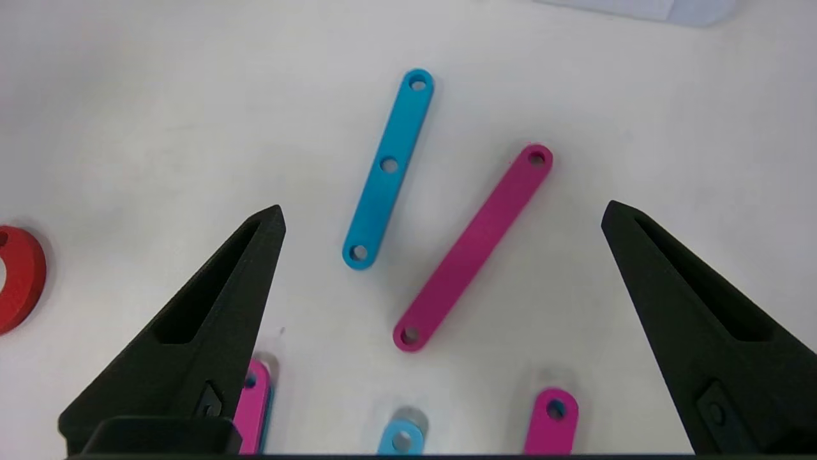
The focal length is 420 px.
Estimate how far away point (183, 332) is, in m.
0.085
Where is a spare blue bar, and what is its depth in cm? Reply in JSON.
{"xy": [387, 167], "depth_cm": 23.0}
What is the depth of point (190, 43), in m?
0.267
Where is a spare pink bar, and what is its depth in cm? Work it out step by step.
Position in the image: (473, 245)
Edges: (400, 349), (546, 147)
Size in pixels = sqrt((546 - 400)**2 + (349 - 147)**2) = 249 px
Physical size ~ 12.7 cm
Distance = focal length * physical size / size in pixels = 420 * 12.7 / 249 = 21.4 cm
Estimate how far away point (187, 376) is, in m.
0.072
